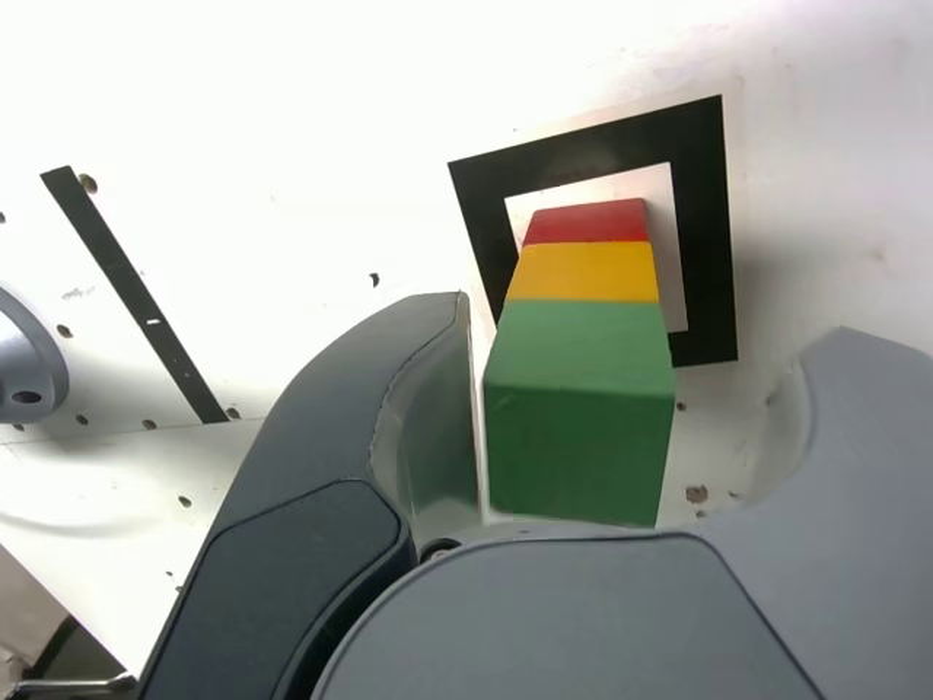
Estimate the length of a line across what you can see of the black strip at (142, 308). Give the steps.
Actual size ≈ 14.8 cm
Endpoints: (55, 171), (215, 422)
Size in the image = √((215 − 55)² + (422 − 171)²) = 298 px
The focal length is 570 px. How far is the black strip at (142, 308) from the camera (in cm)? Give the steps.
Depth = focal length × actual size ÷ size in the image = 570 × 14.8 ÷ 298 = 28.3 cm
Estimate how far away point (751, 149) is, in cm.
19.3
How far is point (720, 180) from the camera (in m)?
0.200
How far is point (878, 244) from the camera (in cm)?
20.0
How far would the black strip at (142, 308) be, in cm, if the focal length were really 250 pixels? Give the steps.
Depth = focal length × actual size ÷ size in the image = 250 × 14.8 ÷ 298 = 12.4 cm
